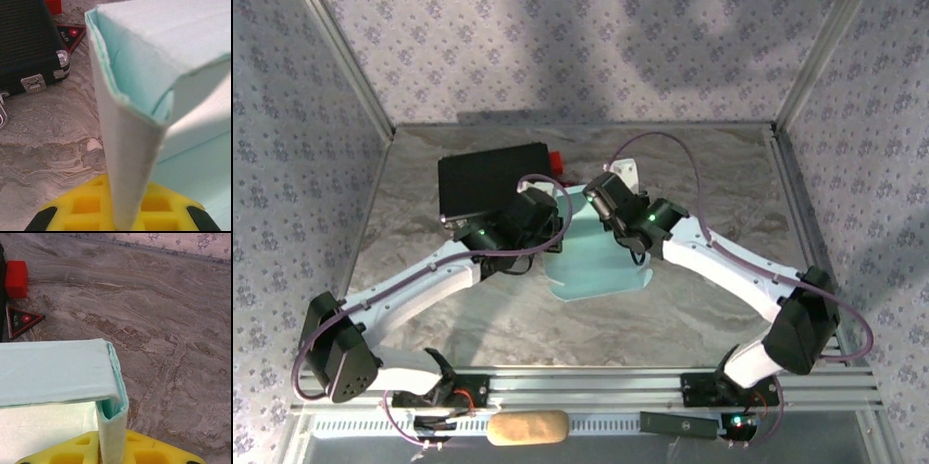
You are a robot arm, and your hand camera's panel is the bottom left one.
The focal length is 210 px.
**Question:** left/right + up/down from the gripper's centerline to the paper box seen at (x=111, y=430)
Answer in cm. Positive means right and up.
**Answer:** (+0.0, +3.0)

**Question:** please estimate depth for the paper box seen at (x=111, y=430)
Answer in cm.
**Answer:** 5.7

